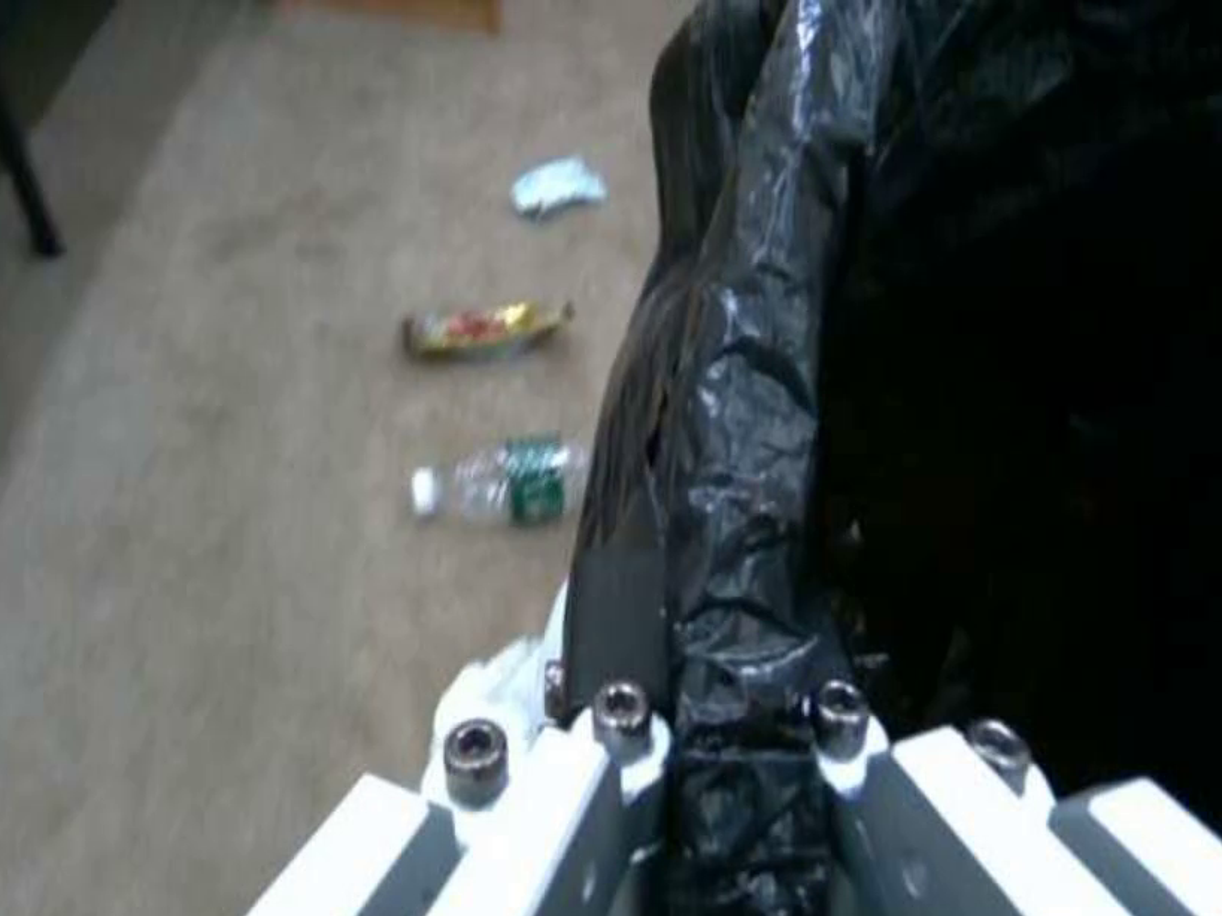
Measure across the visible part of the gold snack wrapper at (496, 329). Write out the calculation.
Actual size ≈ 18.8 cm
Endpoints: (405, 341), (566, 321)
Apparent size = sqrt((566 - 405)^2 + (341 - 321)^2) = 162 px
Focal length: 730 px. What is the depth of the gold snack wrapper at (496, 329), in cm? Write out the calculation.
Depth = focal length * actual size / apparent size = 730 * 18.8 / 162 = 84.7 cm
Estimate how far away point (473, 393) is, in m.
0.82
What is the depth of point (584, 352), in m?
0.89
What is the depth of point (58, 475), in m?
0.67
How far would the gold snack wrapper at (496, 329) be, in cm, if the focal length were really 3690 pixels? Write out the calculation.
Depth = focal length * actual size / apparent size = 3690 * 18.8 / 162 = 428.2 cm
